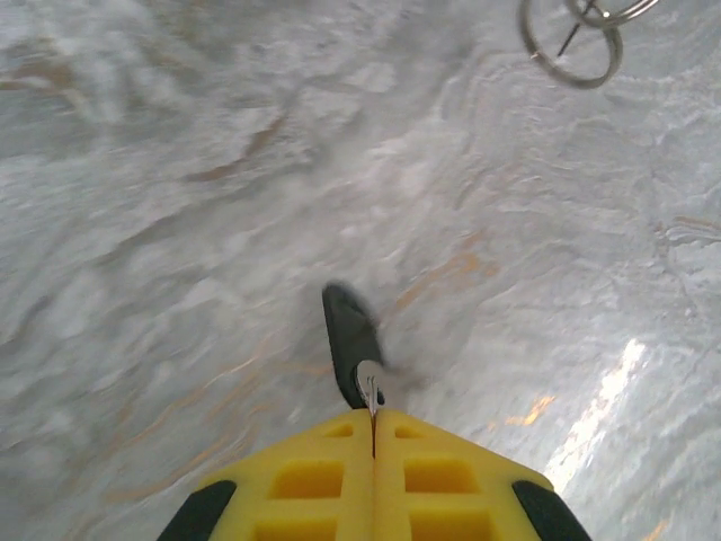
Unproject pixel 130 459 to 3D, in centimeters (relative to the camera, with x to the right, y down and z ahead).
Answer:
(-7.4, 5.9, 13.7)

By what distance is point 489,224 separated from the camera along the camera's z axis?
14.0 cm

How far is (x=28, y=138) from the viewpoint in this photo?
15.4cm

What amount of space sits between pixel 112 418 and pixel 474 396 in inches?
4.50

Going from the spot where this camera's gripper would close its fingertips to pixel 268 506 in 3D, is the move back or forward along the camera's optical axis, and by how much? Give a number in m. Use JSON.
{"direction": "back", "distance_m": 0.034}

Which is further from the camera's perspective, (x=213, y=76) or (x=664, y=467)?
(x=213, y=76)

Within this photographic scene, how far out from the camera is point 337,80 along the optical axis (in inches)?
5.92

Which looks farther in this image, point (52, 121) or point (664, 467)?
point (52, 121)

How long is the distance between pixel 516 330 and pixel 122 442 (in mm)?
128

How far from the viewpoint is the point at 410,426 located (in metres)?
0.081

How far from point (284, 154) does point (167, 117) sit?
0.145ft

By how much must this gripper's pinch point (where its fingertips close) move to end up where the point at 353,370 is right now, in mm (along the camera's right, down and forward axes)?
(-5, -7, 31)

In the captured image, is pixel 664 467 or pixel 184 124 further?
pixel 184 124

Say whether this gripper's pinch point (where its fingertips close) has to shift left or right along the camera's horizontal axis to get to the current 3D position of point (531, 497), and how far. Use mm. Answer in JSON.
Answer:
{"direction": "right", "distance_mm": 21}

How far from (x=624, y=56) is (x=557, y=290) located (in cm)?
8.2

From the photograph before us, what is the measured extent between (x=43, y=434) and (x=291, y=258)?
0.319 feet

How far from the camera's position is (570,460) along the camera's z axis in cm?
12.9

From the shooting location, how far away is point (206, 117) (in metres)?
0.151

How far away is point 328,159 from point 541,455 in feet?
0.372

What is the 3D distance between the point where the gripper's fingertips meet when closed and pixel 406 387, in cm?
4.3

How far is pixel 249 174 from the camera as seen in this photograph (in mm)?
148

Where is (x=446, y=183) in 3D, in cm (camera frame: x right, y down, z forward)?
(2.6, -2.8, 14.3)

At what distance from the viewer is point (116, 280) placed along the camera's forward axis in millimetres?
145

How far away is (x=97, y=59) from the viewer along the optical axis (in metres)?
0.157

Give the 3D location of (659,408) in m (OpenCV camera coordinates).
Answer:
(0.087, 0.041, 0.130)
